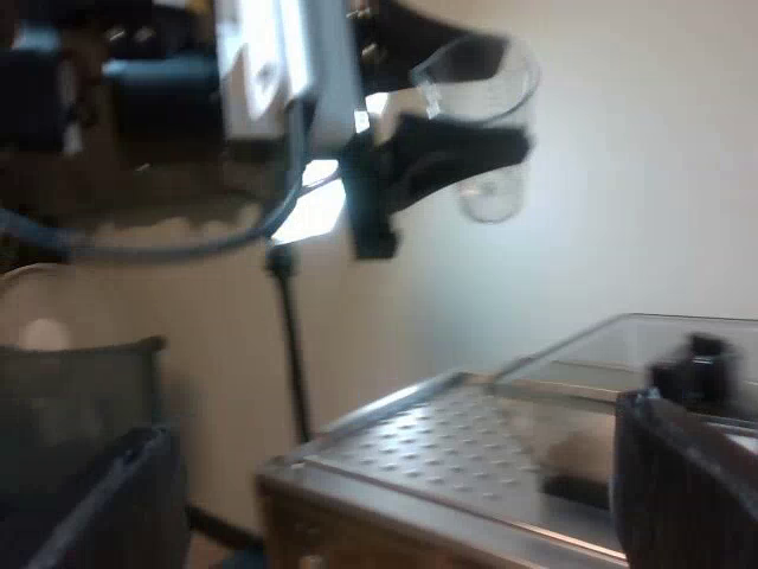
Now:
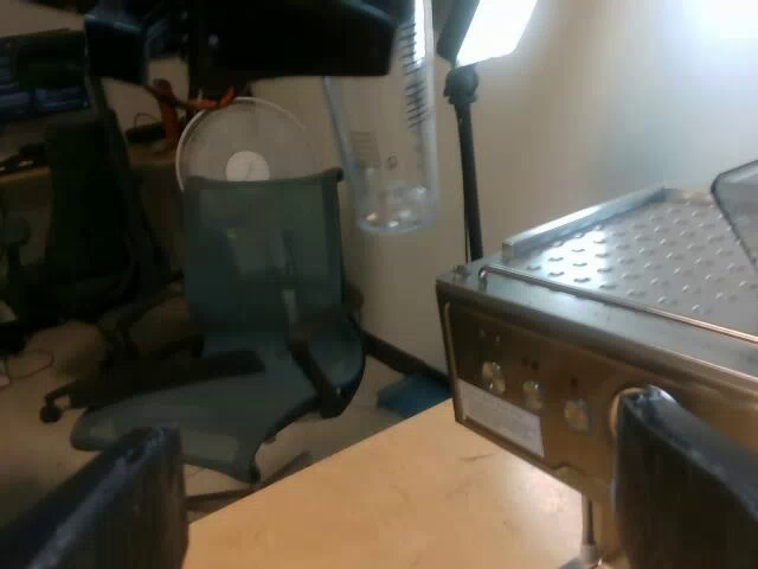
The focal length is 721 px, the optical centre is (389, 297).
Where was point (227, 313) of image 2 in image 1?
[29, 497]
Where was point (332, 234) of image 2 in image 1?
[153, 405]
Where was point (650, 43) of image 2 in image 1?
[452, 229]
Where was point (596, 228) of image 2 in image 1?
[404, 412]
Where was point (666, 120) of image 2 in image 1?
[469, 295]
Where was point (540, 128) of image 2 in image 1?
[361, 299]
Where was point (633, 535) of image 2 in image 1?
on the gripper
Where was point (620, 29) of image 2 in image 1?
[425, 216]
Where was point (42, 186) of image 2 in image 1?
out of view
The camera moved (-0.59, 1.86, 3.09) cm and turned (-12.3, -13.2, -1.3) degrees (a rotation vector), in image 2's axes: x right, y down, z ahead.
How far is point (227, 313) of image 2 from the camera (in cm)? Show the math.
In image 1: (29, 497)
Lens distortion: small
With the camera's turn undone = (29, 497) rotated by (12.3, 13.2, 1.3) degrees = (224, 322)
Shift in y = 322 - 313 = 9 px, too small to triangulate
Depth by eye ≈ 177.3 cm
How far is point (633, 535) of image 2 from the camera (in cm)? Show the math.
In image 1: it moves with the camera, so can't triangulate
Depth by eye ≈ 10.3 cm
